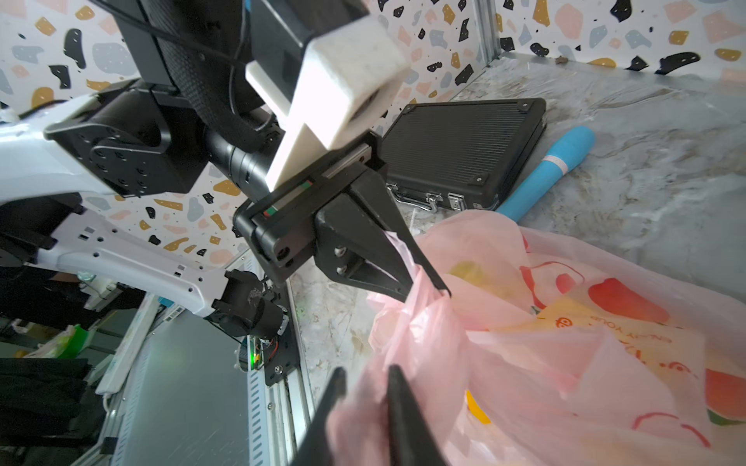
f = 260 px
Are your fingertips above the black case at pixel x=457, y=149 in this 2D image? no
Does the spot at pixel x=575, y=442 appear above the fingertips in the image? no
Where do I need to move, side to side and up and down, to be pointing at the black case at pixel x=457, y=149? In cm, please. 15.2 to the right, 0.4 up
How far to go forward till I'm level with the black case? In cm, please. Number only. 40.5
